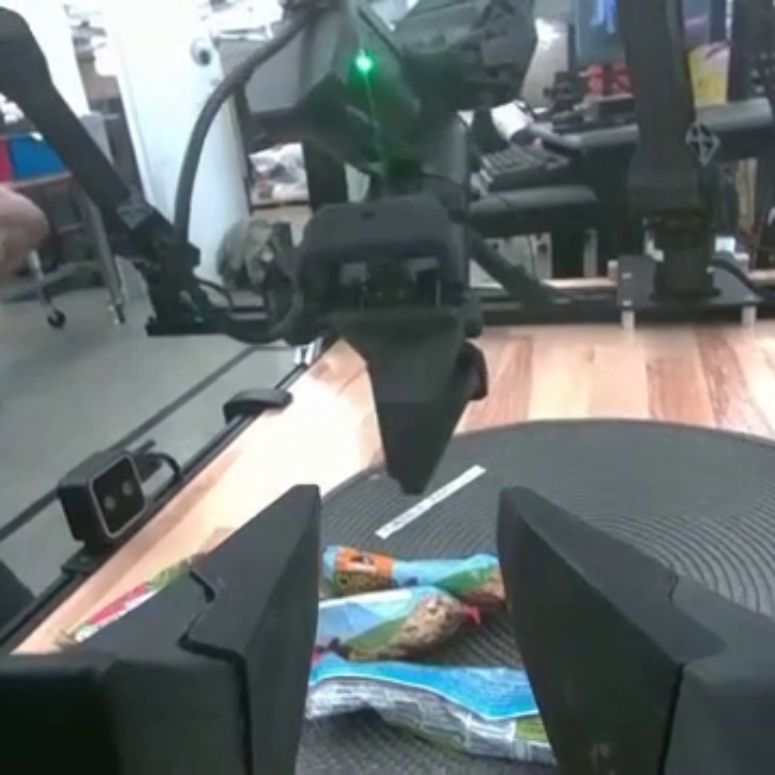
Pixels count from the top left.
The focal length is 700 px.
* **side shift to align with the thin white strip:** 7.6 cm to the right
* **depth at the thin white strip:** 47.3 cm
